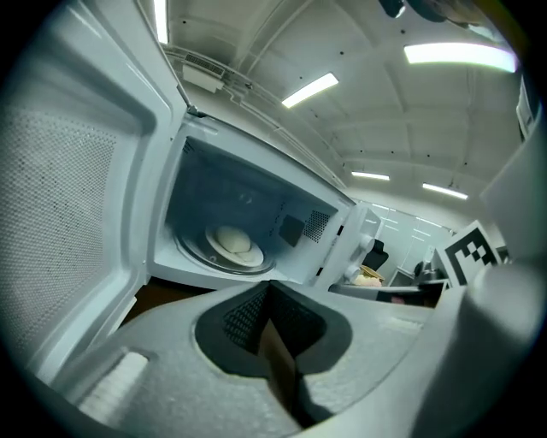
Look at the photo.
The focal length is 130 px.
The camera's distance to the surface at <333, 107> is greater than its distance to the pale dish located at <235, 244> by 7 feet.
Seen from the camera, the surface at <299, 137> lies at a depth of 11 feet.
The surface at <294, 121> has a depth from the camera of 10 feet.
